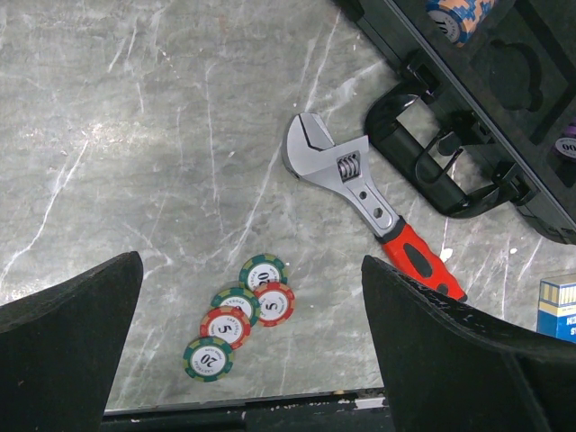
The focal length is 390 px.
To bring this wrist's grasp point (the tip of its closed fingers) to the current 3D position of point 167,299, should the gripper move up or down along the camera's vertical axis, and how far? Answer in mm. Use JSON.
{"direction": "down", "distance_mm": 45}

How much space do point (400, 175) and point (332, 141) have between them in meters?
0.08

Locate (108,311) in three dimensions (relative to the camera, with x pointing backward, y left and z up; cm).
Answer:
(-11.5, 5.5, -2.9)

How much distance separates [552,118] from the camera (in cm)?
32.1

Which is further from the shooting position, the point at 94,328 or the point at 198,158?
the point at 198,158

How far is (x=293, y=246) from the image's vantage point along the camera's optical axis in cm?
31.8

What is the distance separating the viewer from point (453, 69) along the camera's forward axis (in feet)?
0.91

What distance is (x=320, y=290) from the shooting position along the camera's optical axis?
1.087 ft

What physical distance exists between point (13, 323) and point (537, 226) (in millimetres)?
421

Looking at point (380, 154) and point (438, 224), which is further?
point (438, 224)

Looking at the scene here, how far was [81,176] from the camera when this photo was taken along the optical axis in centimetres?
26.0

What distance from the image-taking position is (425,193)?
33.2 cm

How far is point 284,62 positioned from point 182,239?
0.507ft

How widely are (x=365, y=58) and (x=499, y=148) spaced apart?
0.13 meters

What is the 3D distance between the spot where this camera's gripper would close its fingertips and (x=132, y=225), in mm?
160

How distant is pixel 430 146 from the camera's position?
313mm

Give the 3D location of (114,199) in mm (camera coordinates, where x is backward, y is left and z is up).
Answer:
(-269, 123, 12)

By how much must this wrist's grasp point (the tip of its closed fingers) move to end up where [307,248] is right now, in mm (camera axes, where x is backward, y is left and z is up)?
(-173, -30, -9)

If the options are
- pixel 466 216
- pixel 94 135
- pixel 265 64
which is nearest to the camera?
pixel 94 135

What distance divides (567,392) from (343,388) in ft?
1.08

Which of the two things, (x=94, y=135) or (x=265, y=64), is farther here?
(x=265, y=64)

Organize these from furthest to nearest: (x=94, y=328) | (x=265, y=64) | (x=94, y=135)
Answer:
(x=265, y=64), (x=94, y=135), (x=94, y=328)

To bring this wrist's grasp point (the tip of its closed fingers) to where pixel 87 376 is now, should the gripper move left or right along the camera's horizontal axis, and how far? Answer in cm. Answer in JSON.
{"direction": "left", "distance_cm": 4.0}

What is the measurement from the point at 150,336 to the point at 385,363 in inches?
8.72

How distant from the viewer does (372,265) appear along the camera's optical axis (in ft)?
0.45

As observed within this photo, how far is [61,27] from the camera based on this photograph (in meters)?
0.24

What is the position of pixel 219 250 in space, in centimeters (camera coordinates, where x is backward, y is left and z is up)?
(-29.8, 5.4, -2.7)
